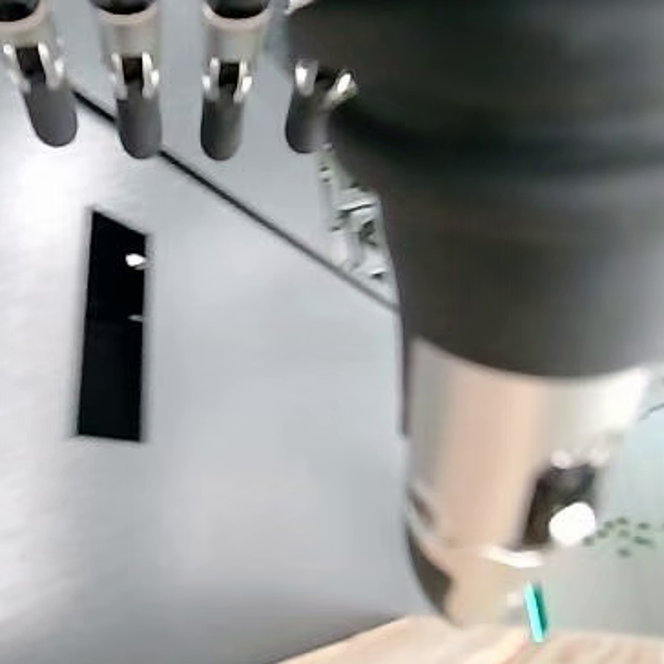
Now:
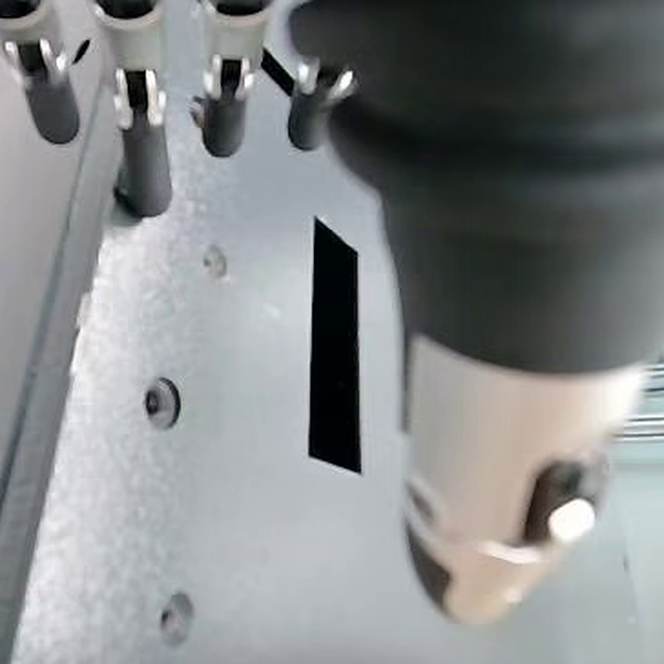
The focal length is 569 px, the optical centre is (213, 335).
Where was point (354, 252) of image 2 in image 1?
[142, 235]
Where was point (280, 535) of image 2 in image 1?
[26, 515]
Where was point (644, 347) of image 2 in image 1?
on the gripper
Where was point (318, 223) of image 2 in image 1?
[96, 213]
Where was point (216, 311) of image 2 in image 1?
out of view
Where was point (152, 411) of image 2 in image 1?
out of view
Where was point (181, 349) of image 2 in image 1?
out of view
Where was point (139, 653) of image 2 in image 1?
out of view
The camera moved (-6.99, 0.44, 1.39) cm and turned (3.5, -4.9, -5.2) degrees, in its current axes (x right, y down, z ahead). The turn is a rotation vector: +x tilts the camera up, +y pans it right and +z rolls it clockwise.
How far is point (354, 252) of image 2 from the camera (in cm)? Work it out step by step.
Same point in image 1: (142, 235)
Lens distortion: small
With the camera's turn undone = (142, 235) rotated by (-3.5, 4.9, 5.2) degrees = (199, 267)
Disparity in x = 199 - 354 = -155 px
Pixels from centre = 199 - 213 = -14 px
Depth = (focal length · move right - pixels from centre · move ahead) / disparity = (569 · (-6.99) - (-14) · 1.39) / (-155) = (-3977.31 - (-19.46)) / (-155) = -3957.85 / (-155) = 25.5 cm
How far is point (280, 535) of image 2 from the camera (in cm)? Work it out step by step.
Same point in image 1: (26, 515)
Lens distortion: small
With the camera's turn undone = (26, 515) rotated by (-3.5, 4.9, 5.2) degrees = (58, 533)
Disparity in x = 58 - 280 = -222 px
Pixels from centre = 58 - 213 = -155 px
Depth = (focal length · move right - pixels from centre · move ahead) / disparity = (569 · (-6.99) - (-155) · 1.39) / (-222) = (-3977.31 - (-215.45)) / (-222) = -3761.86 / (-222) = 16.9 cm
